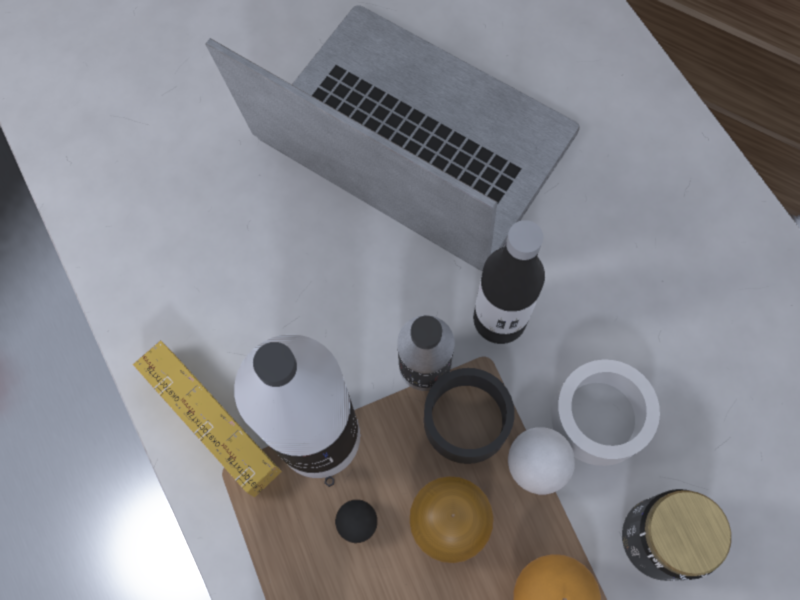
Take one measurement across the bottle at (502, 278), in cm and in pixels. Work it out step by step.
True size ≈ 5.8 cm
Endpoints: (482, 272), (540, 291)
Size in the image = √((540 - 482)² + (291 - 272)²) = 61 px
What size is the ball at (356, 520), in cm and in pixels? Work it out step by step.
True size ≈ 4.2 cm
Endpoints: (341, 536), (371, 506)
Size in the image = √((371 - 341)² + (536 - 506)²) = 42 px
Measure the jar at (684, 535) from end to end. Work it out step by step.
True size ≈ 10.7 cm
Endpoints: (622, 535), (730, 535)
Size in the image = 730 - 622 = 108 px
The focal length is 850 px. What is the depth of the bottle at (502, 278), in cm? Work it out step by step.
Depth = focal length · true size / size in the image = 850 · 5.8 / 61 = 80.8 cm
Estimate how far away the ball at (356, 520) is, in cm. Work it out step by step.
Depth = focal length · true size / size in the image = 850 · 4.2 / 42 = 85.0 cm
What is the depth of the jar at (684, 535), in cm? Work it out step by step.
Depth = focal length · true size / size in the image = 850 · 10.7 / 108 = 84.2 cm
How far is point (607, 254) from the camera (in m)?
0.972
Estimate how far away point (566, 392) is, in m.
0.873
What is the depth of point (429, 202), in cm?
85.5
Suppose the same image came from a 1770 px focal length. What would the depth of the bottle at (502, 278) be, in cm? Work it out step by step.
Depth = focal length · true size / size in the image = 1770 · 5.8 / 61 = 168.3 cm
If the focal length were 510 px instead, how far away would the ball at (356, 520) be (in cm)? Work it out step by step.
Depth = focal length · true size / size in the image = 510 · 4.2 / 42 = 51.0 cm
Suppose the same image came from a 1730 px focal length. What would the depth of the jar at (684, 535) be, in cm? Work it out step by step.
Depth = focal length · true size / size in the image = 1730 · 10.7 / 108 = 171.4 cm
